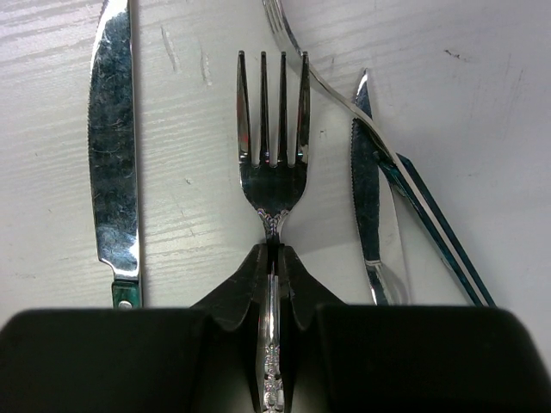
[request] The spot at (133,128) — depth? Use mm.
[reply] 124
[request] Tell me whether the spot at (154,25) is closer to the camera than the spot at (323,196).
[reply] yes
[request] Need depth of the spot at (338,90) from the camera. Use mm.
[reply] 121
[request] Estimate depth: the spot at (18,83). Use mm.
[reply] 117
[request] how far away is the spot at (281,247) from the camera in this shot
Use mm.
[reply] 138
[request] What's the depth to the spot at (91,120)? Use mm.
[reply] 122
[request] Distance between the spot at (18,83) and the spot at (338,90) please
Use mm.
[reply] 112
